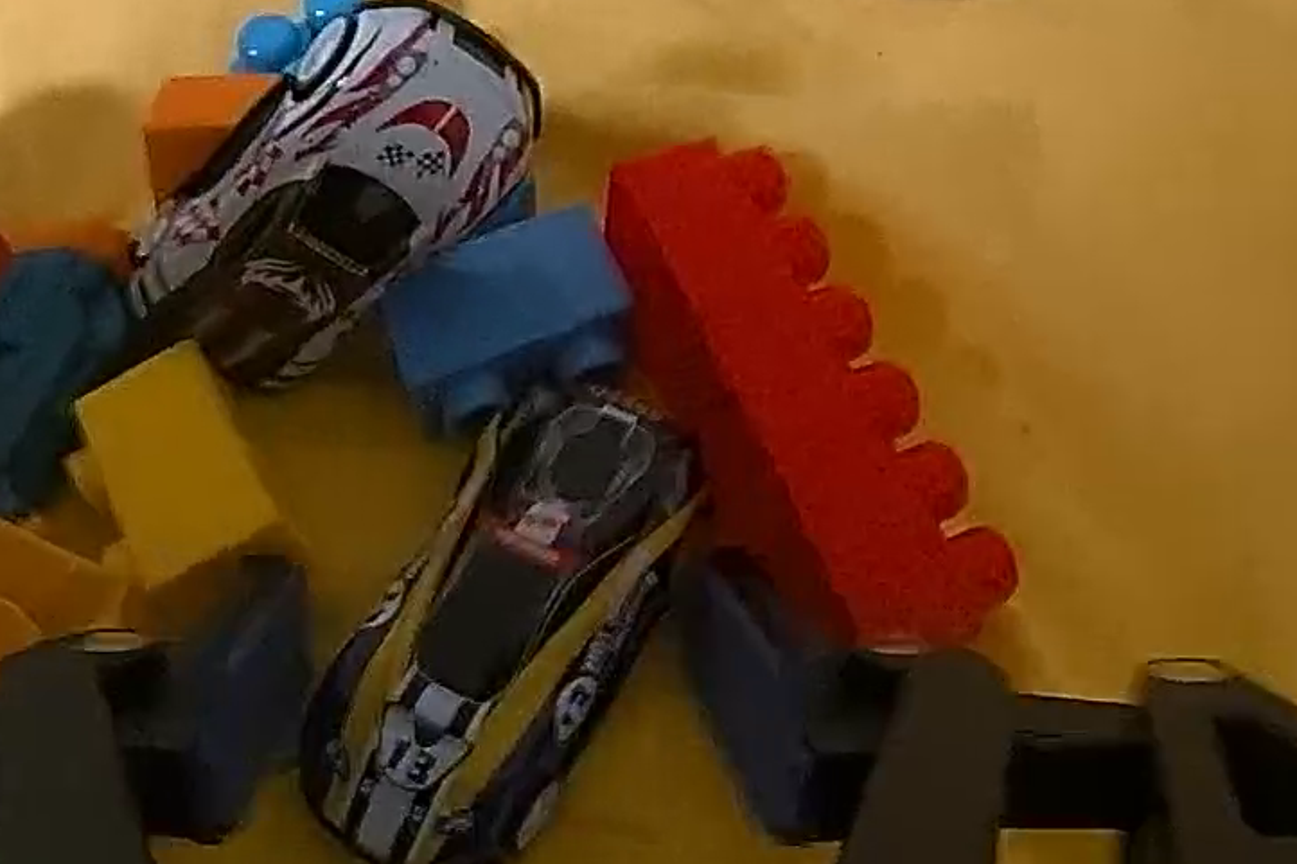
Q: From where this photo was taken, how far away is the blue-and-yellow race car near (507, 631)?
A: 14.4 centimeters
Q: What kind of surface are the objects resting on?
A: They are on a plain yellow surface.
Q: Give me the width of the blue-and-yellow race car near (507, 631), please.
A: 2.7 centimeters
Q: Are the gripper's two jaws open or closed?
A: Open
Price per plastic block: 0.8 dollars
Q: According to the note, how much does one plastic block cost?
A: One plastic block costs 0.8 dollars.
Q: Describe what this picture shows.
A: A gripper reaches toward two toy race cars lying among colourful plastic building blocks.
Q: Please tell me how long the blue-and-yellow race car near (507, 631) is.
A: 6.2 centimeters
